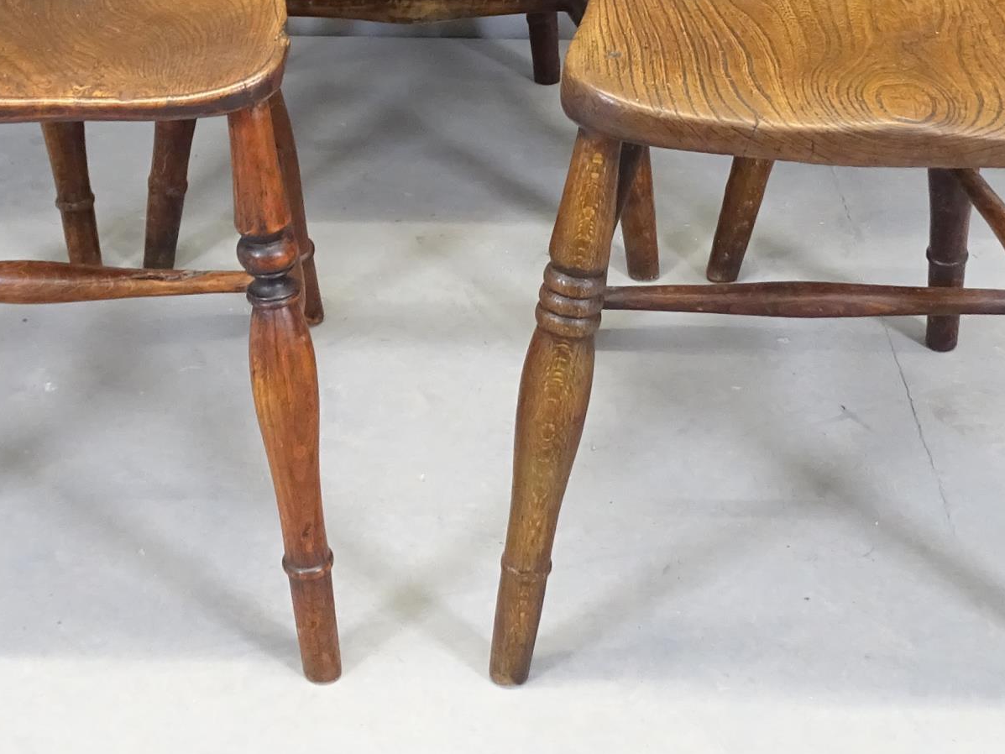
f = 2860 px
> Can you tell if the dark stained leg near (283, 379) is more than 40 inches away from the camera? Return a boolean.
True
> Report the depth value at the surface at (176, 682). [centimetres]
195.1 centimetres
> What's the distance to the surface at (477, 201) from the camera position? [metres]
2.567 metres
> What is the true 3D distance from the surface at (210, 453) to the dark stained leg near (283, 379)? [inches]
12.2 inches
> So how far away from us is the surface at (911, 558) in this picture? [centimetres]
206.9 centimetres
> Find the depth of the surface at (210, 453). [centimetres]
218.8 centimetres
